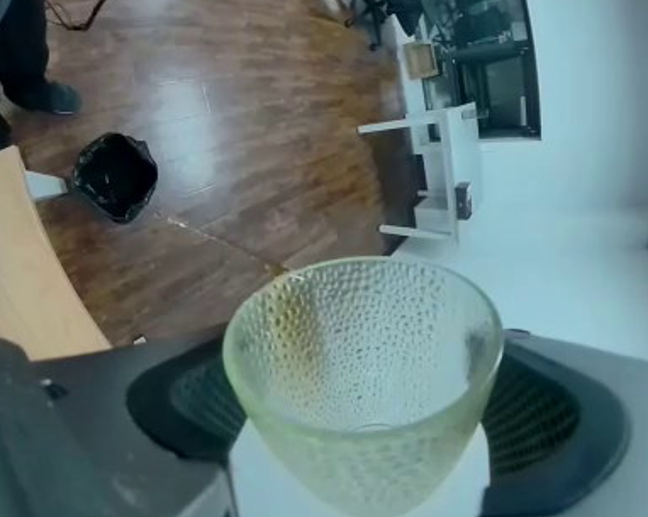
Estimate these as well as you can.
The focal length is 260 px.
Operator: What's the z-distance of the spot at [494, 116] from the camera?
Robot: 1.705m.
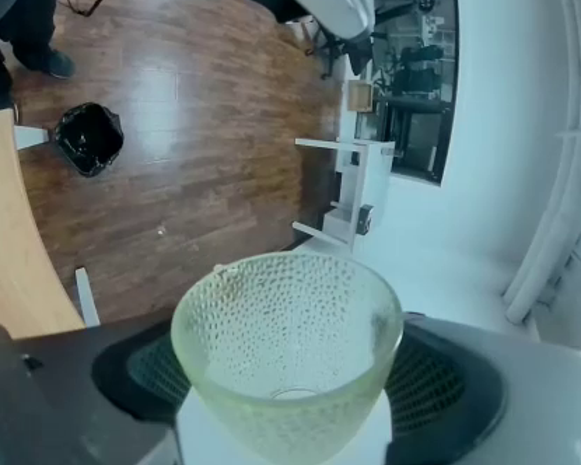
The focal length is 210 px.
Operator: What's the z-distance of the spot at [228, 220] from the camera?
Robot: 1.341m.
